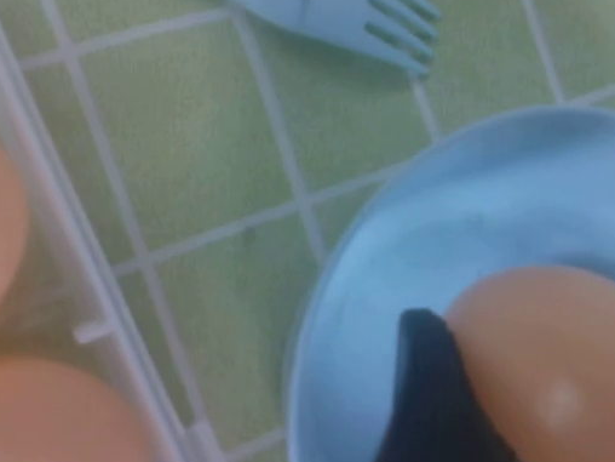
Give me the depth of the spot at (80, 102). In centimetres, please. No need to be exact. 17cm
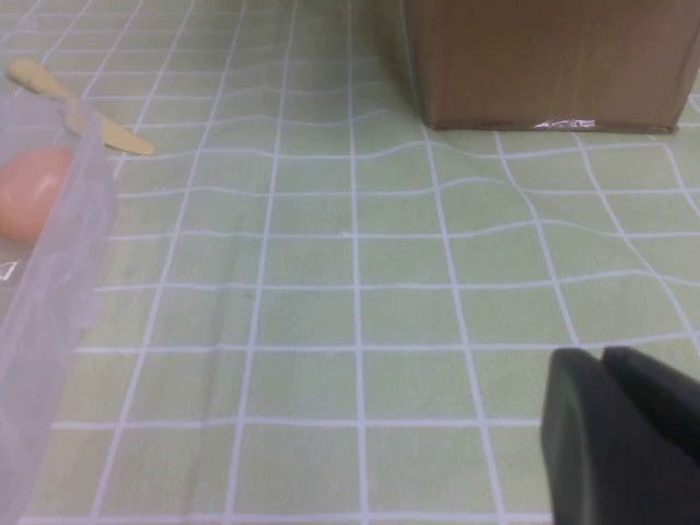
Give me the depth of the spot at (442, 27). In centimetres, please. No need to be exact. 39cm
